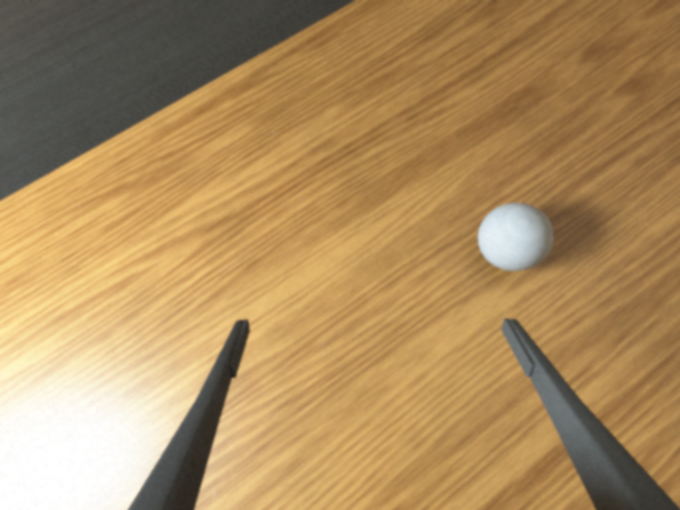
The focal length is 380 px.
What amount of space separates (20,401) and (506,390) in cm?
40.9

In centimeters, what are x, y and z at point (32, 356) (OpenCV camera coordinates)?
(-27.9, 9.2, 34.2)

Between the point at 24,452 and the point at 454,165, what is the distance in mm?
457

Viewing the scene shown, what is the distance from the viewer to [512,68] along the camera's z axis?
0.420 meters

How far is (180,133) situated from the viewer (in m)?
0.427

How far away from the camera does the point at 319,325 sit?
0.329m

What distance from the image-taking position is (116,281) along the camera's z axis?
1.191 ft

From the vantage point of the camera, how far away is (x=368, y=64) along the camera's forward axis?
44.2cm

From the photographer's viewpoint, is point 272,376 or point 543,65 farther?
point 543,65

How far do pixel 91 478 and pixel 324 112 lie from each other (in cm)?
40.1

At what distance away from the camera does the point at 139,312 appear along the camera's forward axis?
1.144 ft

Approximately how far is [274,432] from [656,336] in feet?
1.032

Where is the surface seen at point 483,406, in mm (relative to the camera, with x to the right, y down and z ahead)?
(111, 118, 293)

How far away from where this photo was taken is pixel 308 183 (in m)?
0.386

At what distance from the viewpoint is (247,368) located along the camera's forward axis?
320 millimetres

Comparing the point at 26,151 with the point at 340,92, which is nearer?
the point at 340,92

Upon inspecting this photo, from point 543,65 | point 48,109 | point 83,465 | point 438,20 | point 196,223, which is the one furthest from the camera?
point 48,109

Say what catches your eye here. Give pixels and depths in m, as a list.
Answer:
- ball (515, 236): 0.287 m
